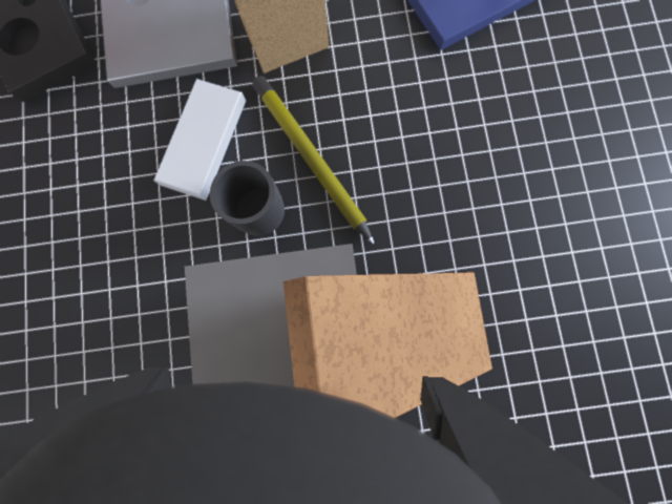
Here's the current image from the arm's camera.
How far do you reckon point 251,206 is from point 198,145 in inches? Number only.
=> 2.0
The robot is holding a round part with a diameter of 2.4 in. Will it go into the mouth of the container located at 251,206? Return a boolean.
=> False
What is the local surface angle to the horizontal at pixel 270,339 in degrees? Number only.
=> 0
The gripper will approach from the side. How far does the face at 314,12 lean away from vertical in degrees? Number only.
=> 0
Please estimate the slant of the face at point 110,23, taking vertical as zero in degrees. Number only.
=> 90
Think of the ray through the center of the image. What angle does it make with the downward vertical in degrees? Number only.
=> 9
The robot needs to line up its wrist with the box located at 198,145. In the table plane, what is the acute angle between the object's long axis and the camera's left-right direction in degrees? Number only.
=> 71
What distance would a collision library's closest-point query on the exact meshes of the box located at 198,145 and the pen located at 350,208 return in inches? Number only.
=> 0.3
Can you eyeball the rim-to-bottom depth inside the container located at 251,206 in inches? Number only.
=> 1.5
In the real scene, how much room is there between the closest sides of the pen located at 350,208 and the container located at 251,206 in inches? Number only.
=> 1.0
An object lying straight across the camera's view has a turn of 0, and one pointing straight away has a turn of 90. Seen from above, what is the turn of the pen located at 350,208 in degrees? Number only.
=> 56
